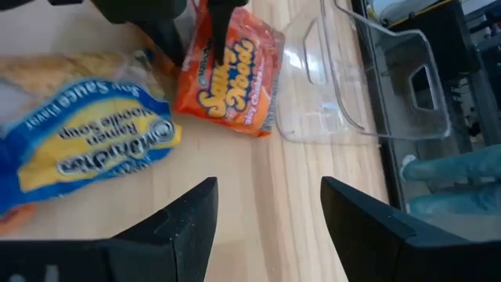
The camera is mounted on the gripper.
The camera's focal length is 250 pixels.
Operator: Should a centred tool travel towards or away from the left side of the frame to grab the yellow-and-blue plastic ramen packet near (88, 128)?
Robot: Towards
Operator: Which side of the yellow-and-blue plastic ramen packet near (88, 128) do I nudge, left or right, so it ends up closer to the middle of the image?
Robot: Left
Operator: At a constant speed, which of the yellow-and-blue plastic ramen packet near (88, 128) or the orange-red Maruchan packet near (227, 92) would the camera reach later if heading straight for it?
Robot: The orange-red Maruchan packet
